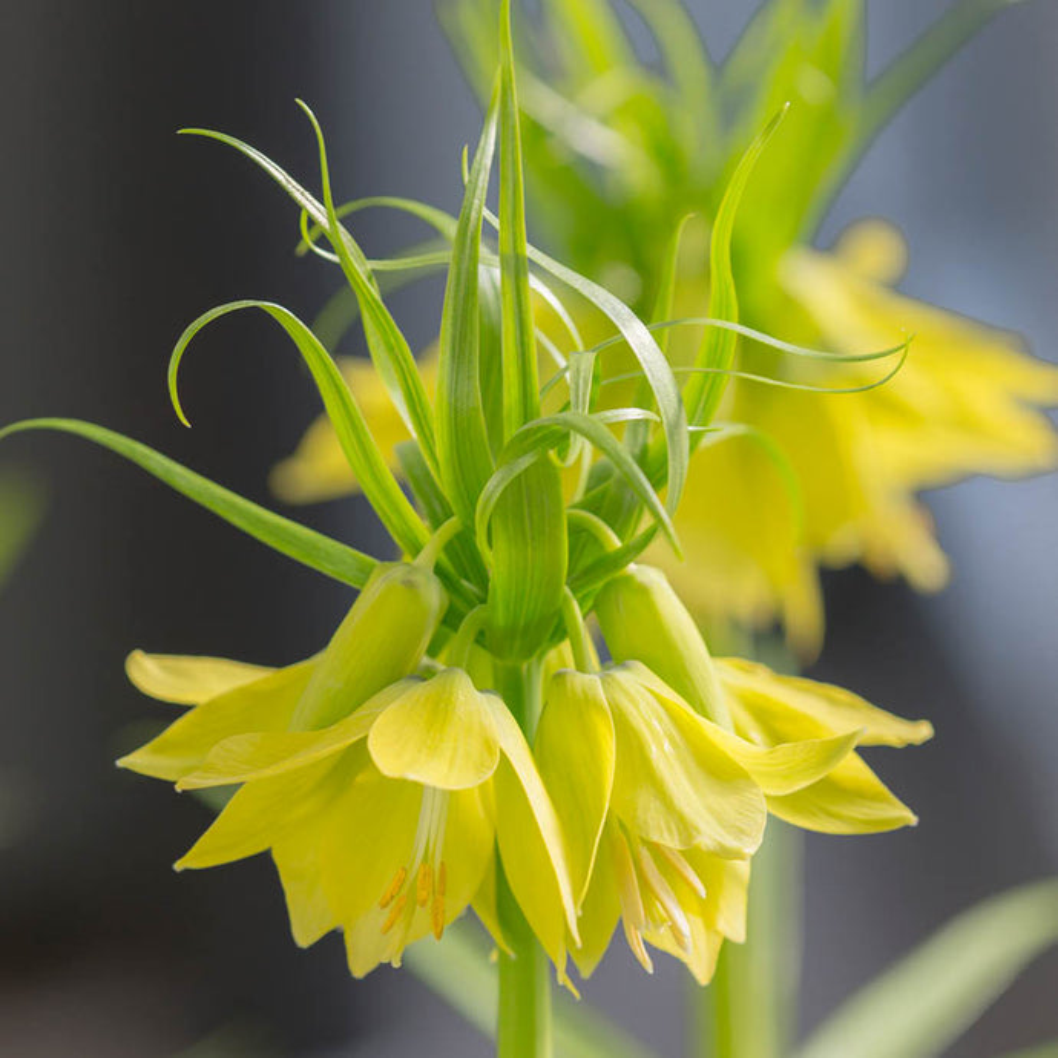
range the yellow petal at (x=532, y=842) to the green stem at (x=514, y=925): 29 millimetres.
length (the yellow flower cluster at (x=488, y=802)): 142 millimetres.
